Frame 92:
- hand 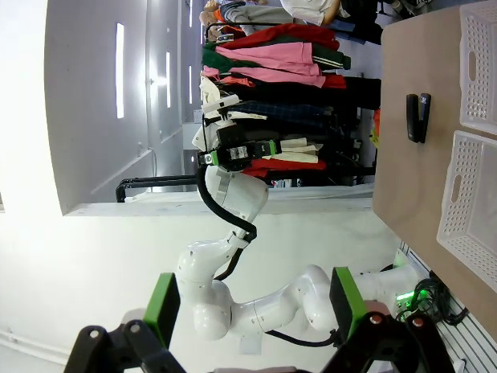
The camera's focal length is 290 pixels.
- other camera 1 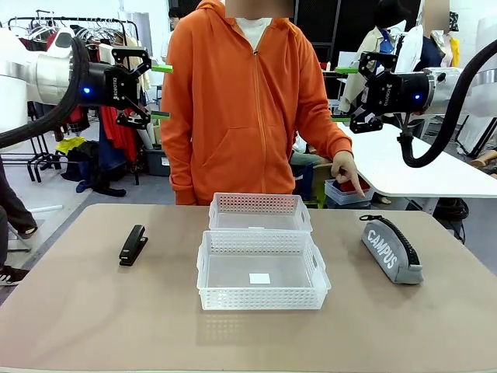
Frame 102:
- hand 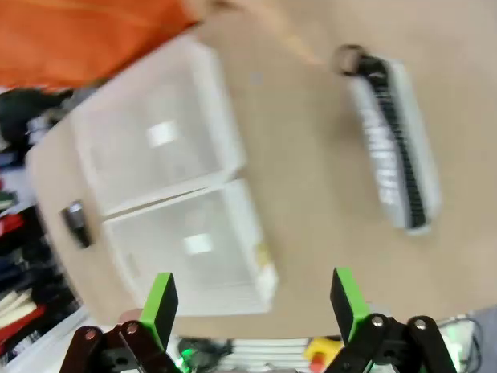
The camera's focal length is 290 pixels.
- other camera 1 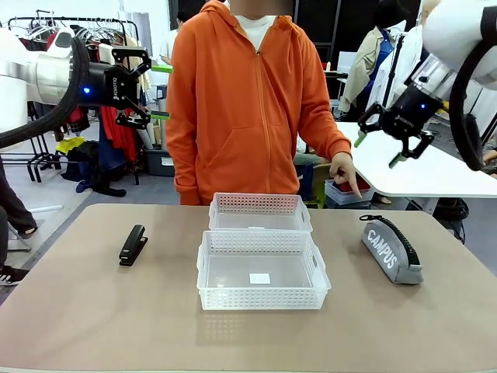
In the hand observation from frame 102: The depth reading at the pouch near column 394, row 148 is 0.9 ft.
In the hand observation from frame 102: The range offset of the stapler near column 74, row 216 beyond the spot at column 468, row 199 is 1.0 ft.
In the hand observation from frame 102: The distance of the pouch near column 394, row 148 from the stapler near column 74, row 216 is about 2.3 ft.
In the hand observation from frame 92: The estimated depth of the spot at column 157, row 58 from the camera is 14.6 ft.
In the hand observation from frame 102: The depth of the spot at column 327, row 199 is 1.4 ft.
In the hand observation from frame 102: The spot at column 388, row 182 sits 1.1 ft from the camera.
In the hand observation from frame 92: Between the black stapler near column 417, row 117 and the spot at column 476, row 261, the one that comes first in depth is the spot at column 476, row 261.
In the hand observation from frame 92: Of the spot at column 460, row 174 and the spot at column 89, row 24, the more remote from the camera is the spot at column 89, row 24.
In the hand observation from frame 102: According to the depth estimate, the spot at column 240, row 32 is 1.3 ft from the camera.
